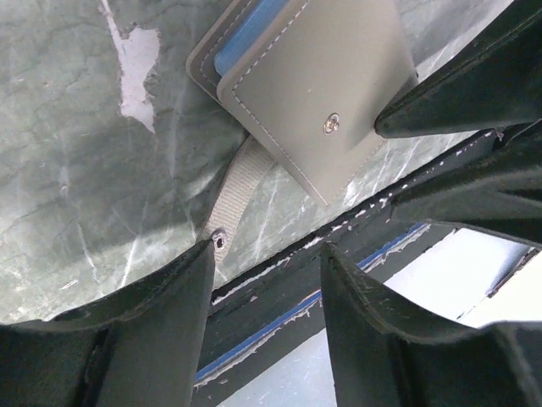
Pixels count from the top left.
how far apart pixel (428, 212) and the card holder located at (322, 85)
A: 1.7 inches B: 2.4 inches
B
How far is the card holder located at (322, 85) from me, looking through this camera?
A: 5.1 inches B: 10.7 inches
A
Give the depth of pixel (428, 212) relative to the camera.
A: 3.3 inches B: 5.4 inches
B
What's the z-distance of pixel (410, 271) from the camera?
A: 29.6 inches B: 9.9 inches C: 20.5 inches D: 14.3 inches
D
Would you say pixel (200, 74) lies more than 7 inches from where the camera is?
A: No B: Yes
A
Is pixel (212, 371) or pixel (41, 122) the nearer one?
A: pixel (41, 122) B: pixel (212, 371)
A
